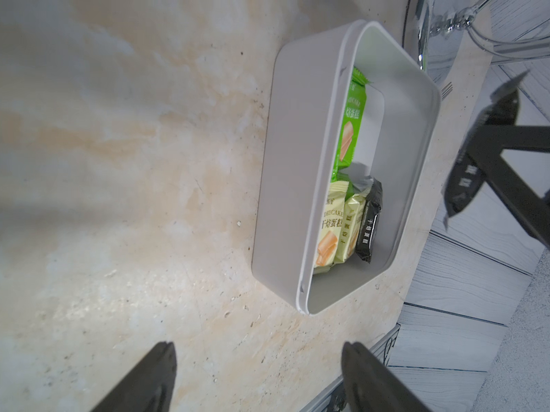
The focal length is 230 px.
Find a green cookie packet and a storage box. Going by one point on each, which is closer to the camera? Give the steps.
Green cookie packet: pixel (355, 102), depth ≈ 19.4 cm
Storage box: pixel (316, 60), depth ≈ 13.4 cm
Compare the depths: 13.4 < 19.4
Closer to the camera: storage box
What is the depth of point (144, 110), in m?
0.12
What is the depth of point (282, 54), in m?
0.15
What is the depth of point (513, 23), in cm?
47.9
